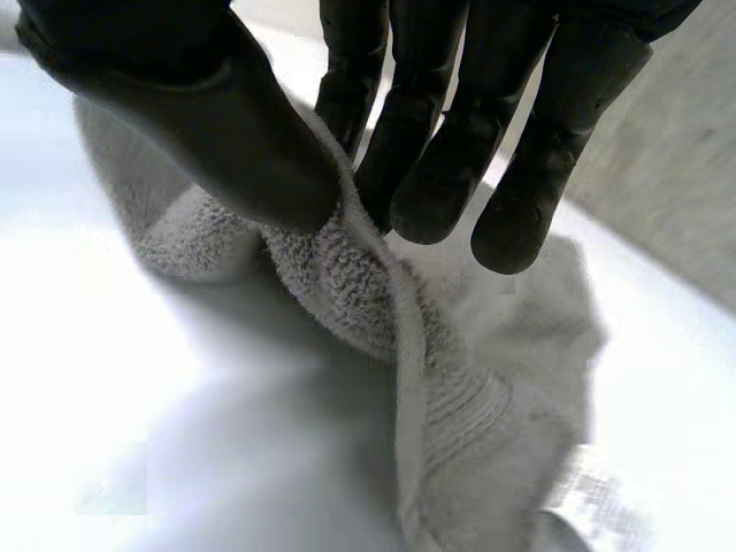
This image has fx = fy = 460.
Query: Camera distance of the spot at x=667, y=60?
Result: 53.5 cm
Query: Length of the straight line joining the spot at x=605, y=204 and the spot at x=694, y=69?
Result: 17.6 cm
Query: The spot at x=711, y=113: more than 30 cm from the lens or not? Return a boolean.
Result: true
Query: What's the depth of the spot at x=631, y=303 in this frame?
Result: 43.2 cm
